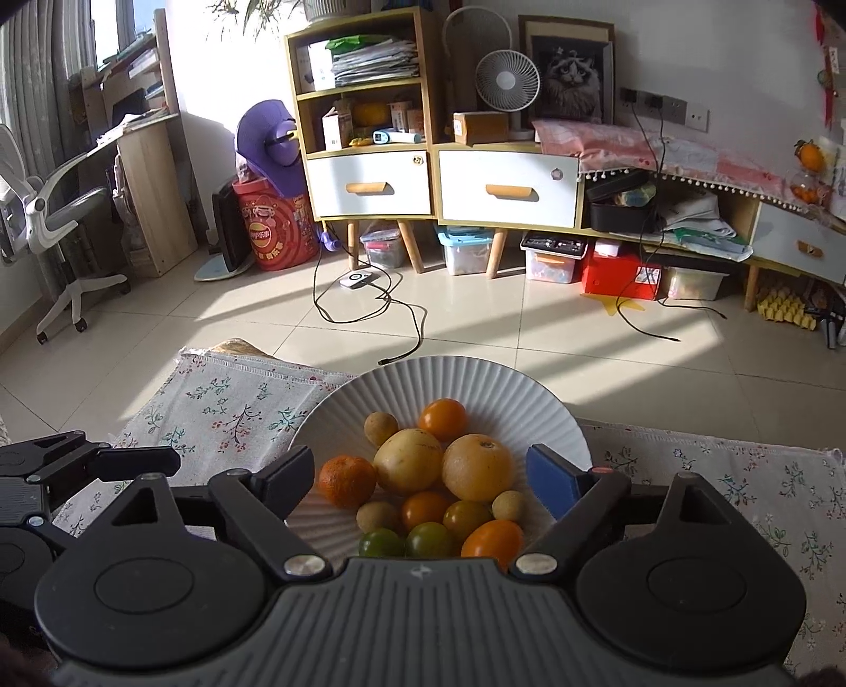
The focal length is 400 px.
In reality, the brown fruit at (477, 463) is 4.6 centimeters wide.
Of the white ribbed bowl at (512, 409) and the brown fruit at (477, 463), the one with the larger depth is the white ribbed bowl.
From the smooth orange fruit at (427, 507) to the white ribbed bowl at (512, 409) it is 10.5 centimeters.
